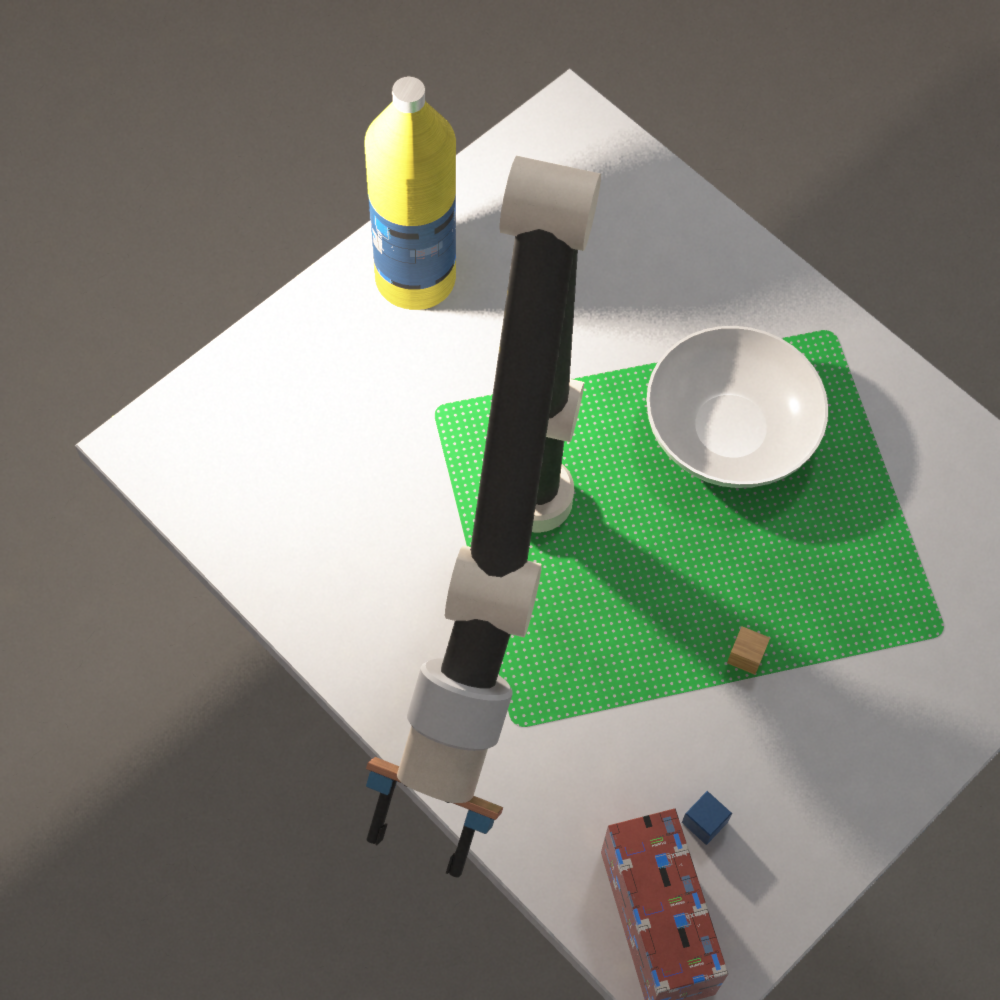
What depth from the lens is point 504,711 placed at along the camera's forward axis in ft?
4.479

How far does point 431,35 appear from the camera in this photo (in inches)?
126.61

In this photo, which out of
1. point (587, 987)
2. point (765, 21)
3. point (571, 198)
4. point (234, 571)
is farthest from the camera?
point (765, 21)

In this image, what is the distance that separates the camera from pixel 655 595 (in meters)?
1.799

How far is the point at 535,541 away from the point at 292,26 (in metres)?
1.700

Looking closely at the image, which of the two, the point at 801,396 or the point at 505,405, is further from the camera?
the point at 801,396

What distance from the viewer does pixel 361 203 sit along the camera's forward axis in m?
3.051

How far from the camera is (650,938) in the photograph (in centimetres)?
155.8

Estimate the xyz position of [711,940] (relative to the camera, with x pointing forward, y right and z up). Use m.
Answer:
(1.558, 0.182, -0.379)

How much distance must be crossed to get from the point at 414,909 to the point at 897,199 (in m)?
1.453

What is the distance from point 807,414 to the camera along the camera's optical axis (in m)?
1.868

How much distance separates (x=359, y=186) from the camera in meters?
3.067

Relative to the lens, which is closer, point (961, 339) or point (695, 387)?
point (695, 387)

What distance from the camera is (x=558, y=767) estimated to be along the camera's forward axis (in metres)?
1.718

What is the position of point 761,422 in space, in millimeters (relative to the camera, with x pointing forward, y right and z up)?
(1885, 272, 81)

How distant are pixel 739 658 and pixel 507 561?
484 millimetres

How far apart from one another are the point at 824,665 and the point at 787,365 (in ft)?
1.061
